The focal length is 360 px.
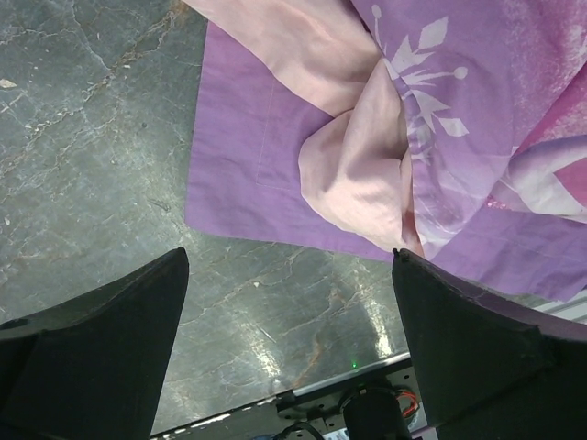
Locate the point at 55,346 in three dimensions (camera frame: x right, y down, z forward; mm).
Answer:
(-45, 24, 66)

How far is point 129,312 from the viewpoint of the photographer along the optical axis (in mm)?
97

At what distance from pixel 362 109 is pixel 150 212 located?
0.17 m

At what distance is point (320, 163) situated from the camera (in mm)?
240

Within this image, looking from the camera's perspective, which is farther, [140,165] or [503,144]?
[140,165]

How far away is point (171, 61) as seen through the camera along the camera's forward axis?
229mm

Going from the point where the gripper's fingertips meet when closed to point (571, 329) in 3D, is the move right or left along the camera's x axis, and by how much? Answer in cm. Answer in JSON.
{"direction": "right", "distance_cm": 5.8}

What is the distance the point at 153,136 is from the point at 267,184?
0.287 ft

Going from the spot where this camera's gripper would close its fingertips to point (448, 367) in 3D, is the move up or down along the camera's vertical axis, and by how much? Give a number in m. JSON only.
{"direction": "down", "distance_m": 0.023}

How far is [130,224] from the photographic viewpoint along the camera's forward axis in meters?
0.28

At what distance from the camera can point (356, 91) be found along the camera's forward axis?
24.0cm

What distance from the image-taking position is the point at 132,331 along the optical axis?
9.8cm

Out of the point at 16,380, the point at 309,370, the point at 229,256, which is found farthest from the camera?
the point at 309,370

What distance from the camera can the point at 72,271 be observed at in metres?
0.29

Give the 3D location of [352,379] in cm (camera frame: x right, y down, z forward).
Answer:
(6.6, 17.7, 39.7)

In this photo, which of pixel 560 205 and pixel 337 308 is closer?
pixel 560 205

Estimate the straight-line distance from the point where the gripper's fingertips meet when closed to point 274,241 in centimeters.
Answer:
15.2

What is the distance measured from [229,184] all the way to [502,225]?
0.24m

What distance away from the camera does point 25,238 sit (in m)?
0.27

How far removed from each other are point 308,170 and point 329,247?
8.7 centimetres

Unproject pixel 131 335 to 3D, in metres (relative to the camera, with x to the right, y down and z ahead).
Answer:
(-0.045, 0.032, 0.098)

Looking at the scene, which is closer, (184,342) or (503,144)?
(503,144)

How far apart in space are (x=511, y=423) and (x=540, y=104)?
206 mm

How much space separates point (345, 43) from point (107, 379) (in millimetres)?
221

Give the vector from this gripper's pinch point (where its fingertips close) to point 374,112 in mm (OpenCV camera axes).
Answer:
(54, -87, 81)

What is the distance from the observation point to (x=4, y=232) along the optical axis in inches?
10.58

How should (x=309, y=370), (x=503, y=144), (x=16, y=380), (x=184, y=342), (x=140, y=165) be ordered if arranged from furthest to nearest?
(x=309, y=370) → (x=184, y=342) → (x=140, y=165) → (x=503, y=144) → (x=16, y=380)
